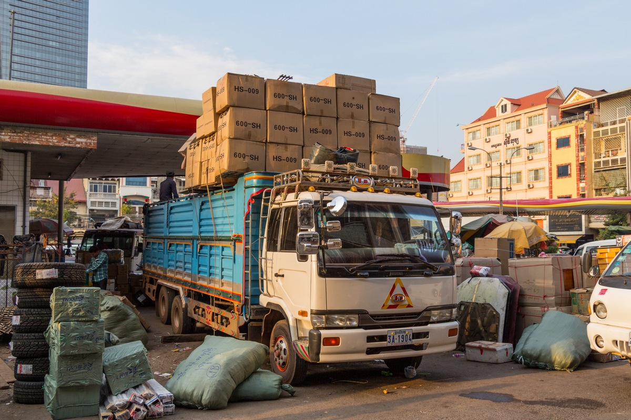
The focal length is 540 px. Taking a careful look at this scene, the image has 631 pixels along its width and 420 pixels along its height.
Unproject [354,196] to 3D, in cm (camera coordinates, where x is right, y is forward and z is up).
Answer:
(45, 630, 16)

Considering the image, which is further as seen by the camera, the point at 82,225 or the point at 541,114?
the point at 82,225

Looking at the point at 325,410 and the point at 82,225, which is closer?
the point at 325,410

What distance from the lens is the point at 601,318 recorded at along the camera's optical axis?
6215 mm

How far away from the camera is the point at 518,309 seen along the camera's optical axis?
29.8 ft

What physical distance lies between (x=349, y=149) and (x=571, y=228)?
48812mm

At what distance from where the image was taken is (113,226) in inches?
726

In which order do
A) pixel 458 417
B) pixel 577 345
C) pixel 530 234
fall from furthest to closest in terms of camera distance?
pixel 530 234 → pixel 577 345 → pixel 458 417

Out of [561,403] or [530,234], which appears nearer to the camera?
[561,403]

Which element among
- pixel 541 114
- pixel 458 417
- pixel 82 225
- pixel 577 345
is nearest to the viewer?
pixel 458 417

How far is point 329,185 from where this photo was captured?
6.48m

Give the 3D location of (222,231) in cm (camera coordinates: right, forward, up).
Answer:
(-139, 813, -32)

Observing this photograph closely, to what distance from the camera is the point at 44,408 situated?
5738mm

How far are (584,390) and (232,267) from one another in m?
4.65

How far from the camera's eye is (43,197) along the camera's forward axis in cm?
6525

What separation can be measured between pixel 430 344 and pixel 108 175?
20879 mm

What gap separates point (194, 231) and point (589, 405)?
6.50 metres

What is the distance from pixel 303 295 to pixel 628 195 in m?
46.4

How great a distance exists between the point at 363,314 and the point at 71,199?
65.8m

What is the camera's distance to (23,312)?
6.07 meters

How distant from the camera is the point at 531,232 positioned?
67.9 feet

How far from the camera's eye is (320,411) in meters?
5.52

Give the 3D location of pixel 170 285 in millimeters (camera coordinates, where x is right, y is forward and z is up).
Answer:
(-2860, 10758, -1500)
